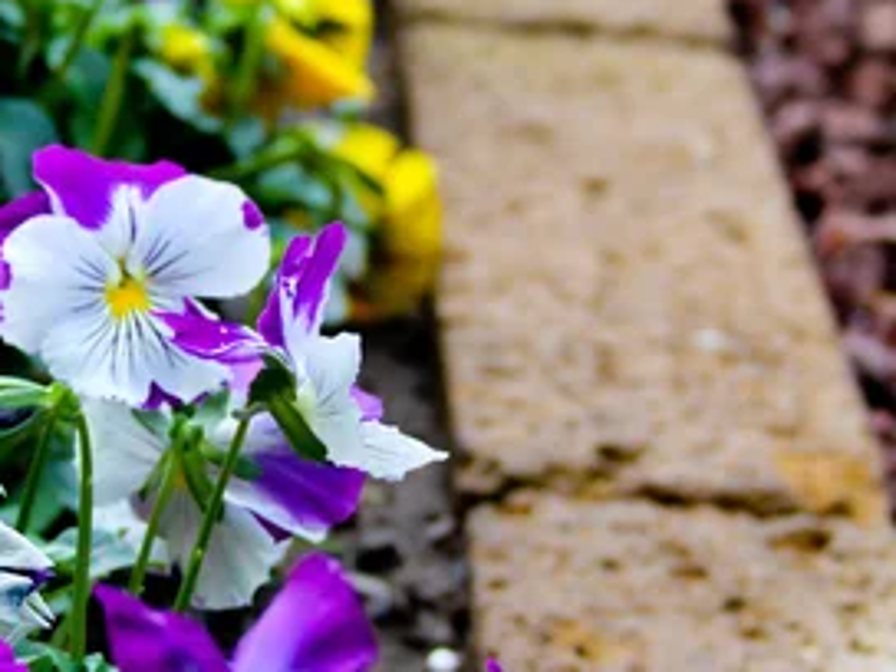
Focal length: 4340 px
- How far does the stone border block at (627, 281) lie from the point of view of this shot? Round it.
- approximately 45 in
